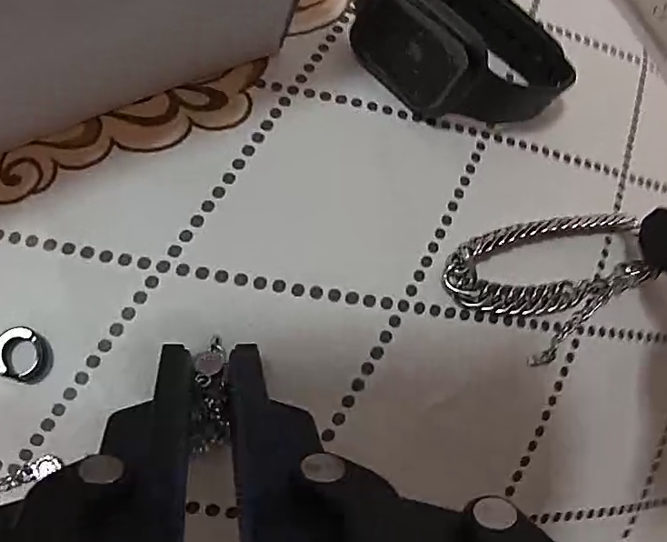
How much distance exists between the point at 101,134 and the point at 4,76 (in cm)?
3.9

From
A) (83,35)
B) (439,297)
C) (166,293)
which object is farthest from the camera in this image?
(439,297)

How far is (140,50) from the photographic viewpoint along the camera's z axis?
117mm

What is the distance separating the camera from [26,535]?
0.060m

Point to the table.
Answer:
(383, 188)

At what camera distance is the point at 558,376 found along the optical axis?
0.158 meters

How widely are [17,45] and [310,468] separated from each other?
0.313 ft

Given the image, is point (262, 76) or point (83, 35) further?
point (262, 76)

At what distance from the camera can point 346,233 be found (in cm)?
14.8

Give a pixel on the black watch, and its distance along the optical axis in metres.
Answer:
(455, 43), 0.135 metres

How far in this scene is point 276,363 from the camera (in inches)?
5.32

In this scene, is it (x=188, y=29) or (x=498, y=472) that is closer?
(x=188, y=29)

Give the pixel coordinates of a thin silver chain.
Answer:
(19, 479)

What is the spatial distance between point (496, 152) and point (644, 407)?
0.329ft

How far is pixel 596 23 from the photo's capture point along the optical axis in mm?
203

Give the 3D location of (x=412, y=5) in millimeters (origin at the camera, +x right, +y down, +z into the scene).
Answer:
(24, -69, 137)

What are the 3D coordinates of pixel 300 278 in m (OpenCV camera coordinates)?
(-0.008, 0.002, 0.142)

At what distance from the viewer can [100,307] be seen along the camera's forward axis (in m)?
0.125

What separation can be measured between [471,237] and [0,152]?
0.132 meters

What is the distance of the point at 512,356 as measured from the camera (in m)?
0.154
